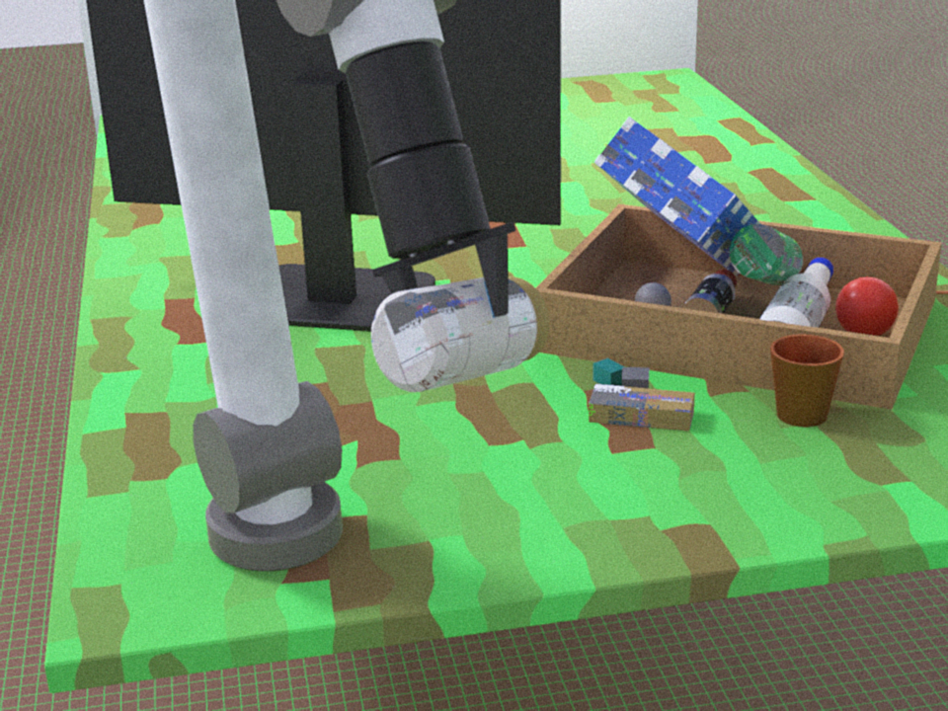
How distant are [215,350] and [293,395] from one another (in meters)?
0.079

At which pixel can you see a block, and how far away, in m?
(607, 372), 1.605 m

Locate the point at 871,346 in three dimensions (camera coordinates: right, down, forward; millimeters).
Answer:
(407, -10, 1532)

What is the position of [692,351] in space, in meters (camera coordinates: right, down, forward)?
(0.236, -0.005, 1.618)

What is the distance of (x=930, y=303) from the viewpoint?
175.5cm

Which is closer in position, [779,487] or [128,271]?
[779,487]

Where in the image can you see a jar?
[765,254]

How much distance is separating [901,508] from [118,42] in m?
1.030

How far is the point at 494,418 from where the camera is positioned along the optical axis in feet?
5.113

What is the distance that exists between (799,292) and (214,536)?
2.387 ft

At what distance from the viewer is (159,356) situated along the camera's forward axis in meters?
1.715

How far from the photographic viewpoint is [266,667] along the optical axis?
7.357 ft

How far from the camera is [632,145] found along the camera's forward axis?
1.677m

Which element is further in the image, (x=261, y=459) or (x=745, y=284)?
(x=745, y=284)

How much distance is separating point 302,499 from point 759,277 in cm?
60.6

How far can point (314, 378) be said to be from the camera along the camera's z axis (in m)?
1.653

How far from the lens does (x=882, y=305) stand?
1.661m

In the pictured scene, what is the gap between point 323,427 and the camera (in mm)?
1302

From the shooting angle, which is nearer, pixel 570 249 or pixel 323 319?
pixel 323 319
